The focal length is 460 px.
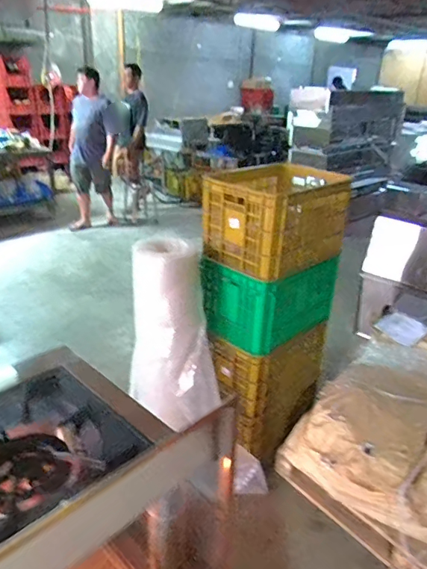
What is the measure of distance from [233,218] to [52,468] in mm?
1048

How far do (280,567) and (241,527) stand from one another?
17.4 centimetres

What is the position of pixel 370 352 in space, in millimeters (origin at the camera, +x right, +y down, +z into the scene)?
(703, 302, 2047)

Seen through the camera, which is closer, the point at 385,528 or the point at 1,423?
the point at 1,423

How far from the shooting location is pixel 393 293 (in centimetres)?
269.2

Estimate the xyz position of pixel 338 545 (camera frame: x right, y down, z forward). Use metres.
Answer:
(0.443, 0.924, 1.621)

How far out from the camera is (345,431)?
1.548m

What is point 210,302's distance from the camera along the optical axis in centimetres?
173.1

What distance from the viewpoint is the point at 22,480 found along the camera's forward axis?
0.670m

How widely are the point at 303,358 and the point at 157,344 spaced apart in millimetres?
670

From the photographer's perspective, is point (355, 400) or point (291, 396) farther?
point (291, 396)

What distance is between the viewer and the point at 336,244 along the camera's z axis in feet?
5.756

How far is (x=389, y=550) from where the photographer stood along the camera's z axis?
5.116 ft

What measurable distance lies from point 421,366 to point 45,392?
157.7 centimetres

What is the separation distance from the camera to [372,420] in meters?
1.633

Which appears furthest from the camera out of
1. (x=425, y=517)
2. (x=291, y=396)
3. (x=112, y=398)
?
(x=291, y=396)

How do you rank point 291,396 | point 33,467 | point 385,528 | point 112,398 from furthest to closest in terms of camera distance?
1. point 291,396
2. point 385,528
3. point 112,398
4. point 33,467

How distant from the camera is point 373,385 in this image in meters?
1.776

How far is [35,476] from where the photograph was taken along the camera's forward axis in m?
0.681

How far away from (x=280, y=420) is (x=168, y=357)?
62.6 centimetres

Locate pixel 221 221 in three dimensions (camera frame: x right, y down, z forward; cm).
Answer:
(2.7, -22.0, 159.8)

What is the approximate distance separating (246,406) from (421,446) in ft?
2.064
